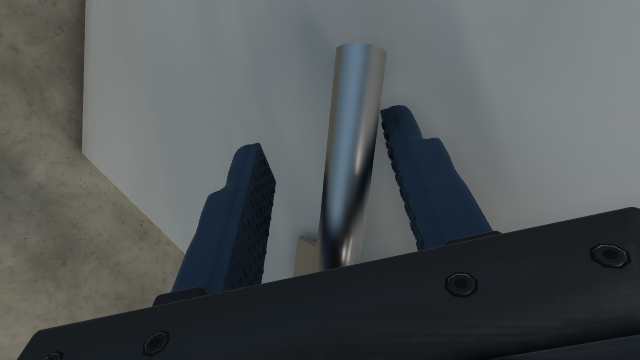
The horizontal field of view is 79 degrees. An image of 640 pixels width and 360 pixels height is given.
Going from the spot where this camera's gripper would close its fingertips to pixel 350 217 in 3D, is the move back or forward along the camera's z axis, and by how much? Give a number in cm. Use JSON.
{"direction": "back", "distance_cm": 3.5}

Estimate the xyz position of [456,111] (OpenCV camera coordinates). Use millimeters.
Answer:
(55, -28, 157)

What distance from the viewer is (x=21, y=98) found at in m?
0.869

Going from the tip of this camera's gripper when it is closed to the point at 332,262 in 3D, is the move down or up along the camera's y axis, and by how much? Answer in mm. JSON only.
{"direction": "down", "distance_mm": 38}

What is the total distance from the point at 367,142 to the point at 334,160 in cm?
1.2

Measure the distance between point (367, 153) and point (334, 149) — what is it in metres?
0.010

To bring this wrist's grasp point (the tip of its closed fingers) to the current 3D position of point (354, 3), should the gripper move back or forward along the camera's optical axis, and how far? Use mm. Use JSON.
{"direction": "forward", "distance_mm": 51}

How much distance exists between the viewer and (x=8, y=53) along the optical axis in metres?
0.840

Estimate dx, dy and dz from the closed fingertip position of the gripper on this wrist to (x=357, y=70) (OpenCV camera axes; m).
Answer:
(0.009, -0.021, -0.034)

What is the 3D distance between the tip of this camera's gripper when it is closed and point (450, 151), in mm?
52

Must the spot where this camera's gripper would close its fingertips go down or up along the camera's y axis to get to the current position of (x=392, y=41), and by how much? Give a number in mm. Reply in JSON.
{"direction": "up", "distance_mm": 53}

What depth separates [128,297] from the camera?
3.619 ft

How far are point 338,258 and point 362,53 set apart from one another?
6.3cm

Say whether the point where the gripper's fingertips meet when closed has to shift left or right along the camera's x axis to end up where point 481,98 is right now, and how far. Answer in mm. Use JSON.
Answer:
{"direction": "right", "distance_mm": 60}

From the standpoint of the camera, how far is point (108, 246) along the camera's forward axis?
104.3 centimetres

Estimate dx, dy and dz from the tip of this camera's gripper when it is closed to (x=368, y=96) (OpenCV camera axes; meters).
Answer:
(0.013, -0.013, -0.034)

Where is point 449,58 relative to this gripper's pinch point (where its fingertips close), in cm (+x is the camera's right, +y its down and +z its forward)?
(5.1, -3.7, 0.7)

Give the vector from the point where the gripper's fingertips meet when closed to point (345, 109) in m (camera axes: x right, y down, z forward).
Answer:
(0.006, -0.009, -0.034)

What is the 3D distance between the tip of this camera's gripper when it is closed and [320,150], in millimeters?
73

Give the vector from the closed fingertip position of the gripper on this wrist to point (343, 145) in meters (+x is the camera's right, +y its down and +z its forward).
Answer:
(0.005, 0.002, -0.034)
